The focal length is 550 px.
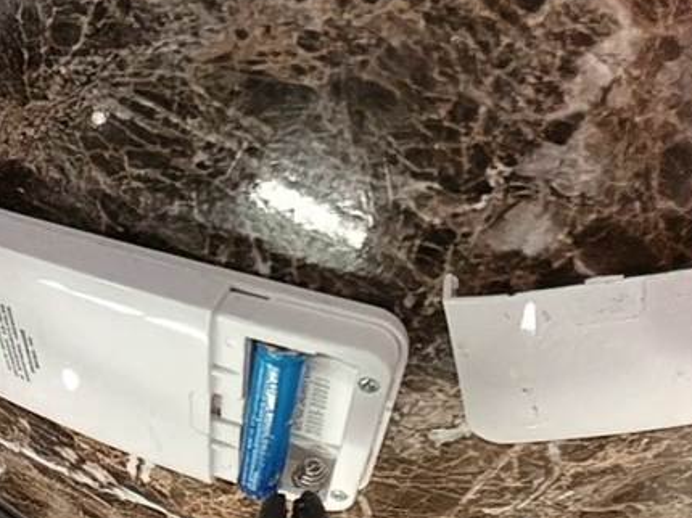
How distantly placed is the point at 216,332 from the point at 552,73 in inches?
2.91

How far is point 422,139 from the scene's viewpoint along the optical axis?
88 millimetres

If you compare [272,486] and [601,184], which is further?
[272,486]

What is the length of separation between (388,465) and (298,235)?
0.064 meters

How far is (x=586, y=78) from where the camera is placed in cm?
7.7

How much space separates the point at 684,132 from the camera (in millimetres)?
76

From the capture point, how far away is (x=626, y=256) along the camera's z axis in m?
0.089

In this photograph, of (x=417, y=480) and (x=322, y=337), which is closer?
(x=322, y=337)

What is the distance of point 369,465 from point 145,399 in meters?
0.051

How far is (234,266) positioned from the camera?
111 millimetres

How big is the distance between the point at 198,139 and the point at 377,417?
6.3 centimetres

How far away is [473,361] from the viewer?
95 millimetres

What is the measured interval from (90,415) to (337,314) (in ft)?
0.230

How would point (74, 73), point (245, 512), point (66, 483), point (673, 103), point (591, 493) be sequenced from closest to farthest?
point (673, 103)
point (74, 73)
point (591, 493)
point (245, 512)
point (66, 483)

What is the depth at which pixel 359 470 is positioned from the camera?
0.371 ft

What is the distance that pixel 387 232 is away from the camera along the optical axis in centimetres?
9.8

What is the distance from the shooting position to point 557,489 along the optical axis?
12.0 centimetres

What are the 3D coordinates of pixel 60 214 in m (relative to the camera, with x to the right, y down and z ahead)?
(-0.067, -0.010, 0.117)

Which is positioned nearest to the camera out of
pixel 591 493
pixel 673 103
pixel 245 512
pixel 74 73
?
pixel 673 103

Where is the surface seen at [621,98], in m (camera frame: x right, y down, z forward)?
(0.044, -0.024, 0.077)

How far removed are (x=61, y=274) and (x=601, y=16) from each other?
0.109 metres

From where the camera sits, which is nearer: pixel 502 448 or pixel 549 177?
pixel 549 177

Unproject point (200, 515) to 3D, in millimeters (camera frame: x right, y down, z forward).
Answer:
(-47, 86, 166)
